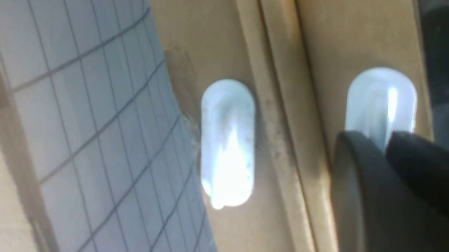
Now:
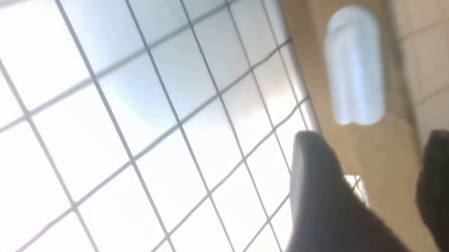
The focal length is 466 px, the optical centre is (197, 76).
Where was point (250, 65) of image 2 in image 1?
out of view
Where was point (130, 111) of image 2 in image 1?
out of view
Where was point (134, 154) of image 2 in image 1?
out of view
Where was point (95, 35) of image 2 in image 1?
out of view
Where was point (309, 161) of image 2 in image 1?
on the gripper
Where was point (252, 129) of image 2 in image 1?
out of view
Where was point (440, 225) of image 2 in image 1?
on the gripper
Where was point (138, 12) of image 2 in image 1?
out of view
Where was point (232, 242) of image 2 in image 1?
out of view
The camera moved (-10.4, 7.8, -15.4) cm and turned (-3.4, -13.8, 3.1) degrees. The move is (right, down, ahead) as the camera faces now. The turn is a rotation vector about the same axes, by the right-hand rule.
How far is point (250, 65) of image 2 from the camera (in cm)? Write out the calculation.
Match in image 1: out of view, so can't triangulate
Estimated depth ≈ 35.4 cm
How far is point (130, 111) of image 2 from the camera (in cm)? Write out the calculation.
Match in image 1: out of view, so can't triangulate
Estimated depth ≈ 26.9 cm
